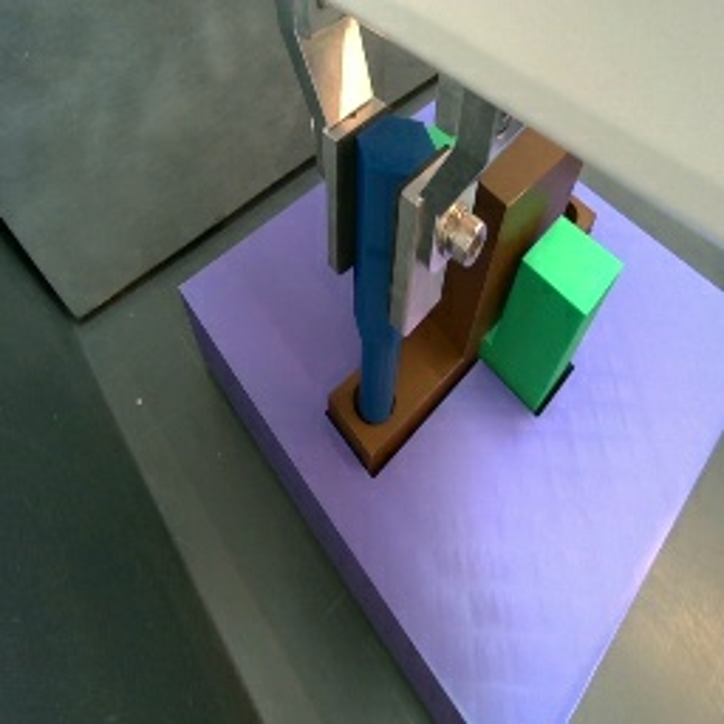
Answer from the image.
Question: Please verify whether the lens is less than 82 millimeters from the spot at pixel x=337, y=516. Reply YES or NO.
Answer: NO

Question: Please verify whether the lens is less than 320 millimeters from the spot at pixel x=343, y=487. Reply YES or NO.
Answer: YES

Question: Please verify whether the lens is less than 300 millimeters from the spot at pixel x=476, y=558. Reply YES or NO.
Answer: YES

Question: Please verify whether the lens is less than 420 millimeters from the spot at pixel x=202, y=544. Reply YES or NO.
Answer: YES

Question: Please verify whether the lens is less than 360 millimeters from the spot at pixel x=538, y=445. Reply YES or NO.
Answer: YES

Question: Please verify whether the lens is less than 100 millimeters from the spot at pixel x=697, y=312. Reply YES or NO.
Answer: NO

